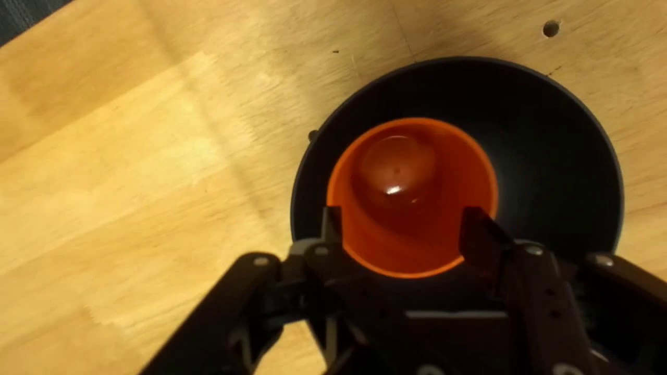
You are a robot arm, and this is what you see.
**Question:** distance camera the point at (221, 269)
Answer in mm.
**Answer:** Approx. 303 millimeters.

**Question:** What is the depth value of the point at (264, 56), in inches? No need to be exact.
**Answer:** Approx. 10 inches.

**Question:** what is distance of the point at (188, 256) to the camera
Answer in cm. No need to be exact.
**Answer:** Approx. 30 centimeters.

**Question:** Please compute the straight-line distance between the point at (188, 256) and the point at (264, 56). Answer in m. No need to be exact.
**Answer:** Approx. 0.17 meters.

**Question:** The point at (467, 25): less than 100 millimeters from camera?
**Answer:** No.

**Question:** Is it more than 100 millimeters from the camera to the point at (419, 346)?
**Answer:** No.

